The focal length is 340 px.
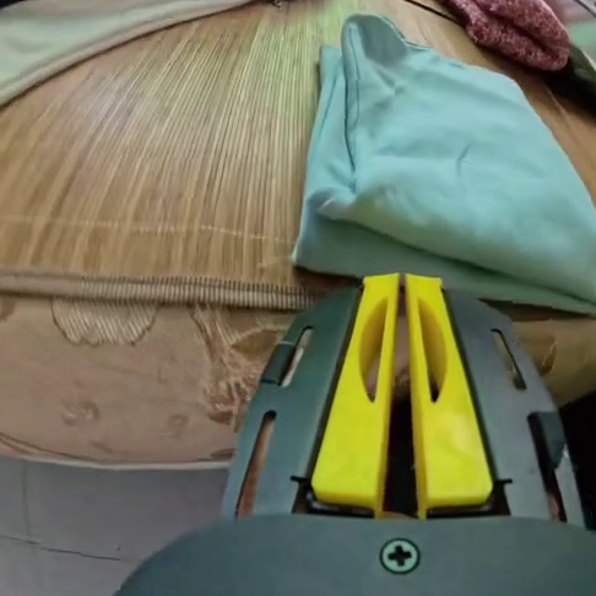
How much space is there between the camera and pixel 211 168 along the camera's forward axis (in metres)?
0.244

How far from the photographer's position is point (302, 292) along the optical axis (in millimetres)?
220

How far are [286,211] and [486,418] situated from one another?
20.4 centimetres

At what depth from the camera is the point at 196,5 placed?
1.108 feet

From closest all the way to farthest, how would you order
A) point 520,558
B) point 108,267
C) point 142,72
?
1. point 520,558
2. point 108,267
3. point 142,72

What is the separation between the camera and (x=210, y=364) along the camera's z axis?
8.30 inches

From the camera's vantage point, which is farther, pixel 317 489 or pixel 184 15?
pixel 184 15

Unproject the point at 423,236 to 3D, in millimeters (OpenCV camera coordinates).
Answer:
(78, -39, 206)

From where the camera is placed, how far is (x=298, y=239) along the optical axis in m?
0.216

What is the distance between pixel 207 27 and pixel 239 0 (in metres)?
0.087

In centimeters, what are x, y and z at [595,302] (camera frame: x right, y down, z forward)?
(27.5, 0.6, 24.3)

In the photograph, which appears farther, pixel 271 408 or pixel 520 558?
pixel 271 408

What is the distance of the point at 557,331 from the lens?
25.4 centimetres

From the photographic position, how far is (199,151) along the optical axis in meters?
0.250

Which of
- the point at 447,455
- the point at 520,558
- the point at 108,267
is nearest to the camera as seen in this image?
the point at 520,558

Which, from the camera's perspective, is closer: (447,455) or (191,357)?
(447,455)

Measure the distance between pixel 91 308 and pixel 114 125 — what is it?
0.494ft

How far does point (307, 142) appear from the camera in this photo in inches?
11.03

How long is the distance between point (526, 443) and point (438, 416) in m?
0.021

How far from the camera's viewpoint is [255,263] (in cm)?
22.2

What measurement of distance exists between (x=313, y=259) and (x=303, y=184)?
0.075 meters

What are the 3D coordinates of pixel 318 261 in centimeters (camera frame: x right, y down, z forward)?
(1.2, -2.3, 21.7)

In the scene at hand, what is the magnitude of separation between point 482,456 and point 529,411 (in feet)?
0.055
